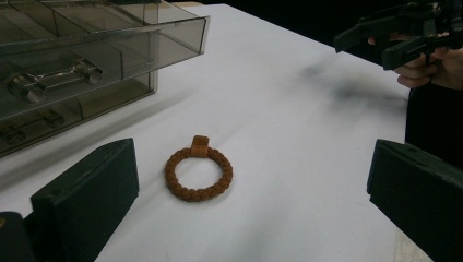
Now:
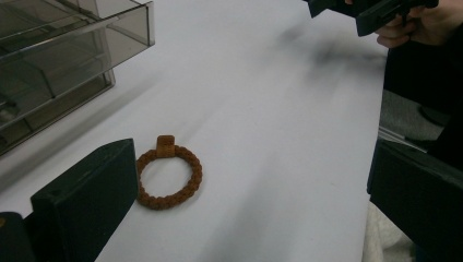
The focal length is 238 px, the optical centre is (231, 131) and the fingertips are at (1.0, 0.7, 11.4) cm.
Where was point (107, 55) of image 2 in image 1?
[156, 59]
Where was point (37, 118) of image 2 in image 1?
[90, 108]
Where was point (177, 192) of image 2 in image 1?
[209, 187]
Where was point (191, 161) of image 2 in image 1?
[223, 162]
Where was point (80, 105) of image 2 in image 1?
[125, 103]
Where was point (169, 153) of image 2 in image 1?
[203, 153]
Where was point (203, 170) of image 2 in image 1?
[233, 171]
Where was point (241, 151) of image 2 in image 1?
[269, 161]
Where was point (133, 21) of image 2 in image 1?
[189, 31]
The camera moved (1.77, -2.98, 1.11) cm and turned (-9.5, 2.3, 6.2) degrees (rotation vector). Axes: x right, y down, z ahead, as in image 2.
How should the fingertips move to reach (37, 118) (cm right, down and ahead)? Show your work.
Match in image 1: (90, 108)
Lens distortion: small
Without the rotation = (90, 108) rotated by (9.5, -2.3, -6.2) degrees = (69, 83)
Disparity in y = 83 - 118 = -35 px
Pixels from centre = 83 - 131 = -48 px
Depth = (focal length * move down - pixels from centre * move ahead) / disparity = (238 * (-2.98) - (-48) * 1.11) / (-35) = (-709.24 - (-53.28)) / (-35) = -655.96 / (-35) = 18.7 cm
Right of the camera ~ -15.4 cm
Down from the camera ~ -1.0 cm
From the fingertips = (right, down, depth) - fingertips = (-15.4, -1.0, 18.7) - (1.0, 0.7, 11.4) = (-16.4, -1.7, 7.3) cm
Would closing now pinch that exact spot? no
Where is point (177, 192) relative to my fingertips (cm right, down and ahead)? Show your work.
Match in image 1: (209, 187)
Lens distortion: small
Without the rotation = (209, 187) rotated by (9.5, -2.3, -6.2) degrees = (204, 149)
Disparity in y = 149 - 192 = -43 px
Pixels from centre = 149 - 131 = 18 px
Depth = (focal length * move down - pixels from centre * move ahead) / disparity = (238 * (-2.98) - 18 * 1.11) / (-43) = (-709.24 - 19.98) / (-43) = -729.22 / (-43) = 17.0 cm
Right of the camera = (x - centre x) * depth / focal length = (177 - 231) * 17.0 / 238 = -3.9 cm
Down from the camera = (y - centre y) * depth / focal length = (192 - 131) * 17.0 / 238 = 4.4 cm
From the fingertips = (right, down, depth) - fingertips = (-3.9, 4.4, 17.0) - (1.0, 0.7, 11.4) = (-4.9, 3.7, 5.6) cm
Would closing now pinch that exact spot? no
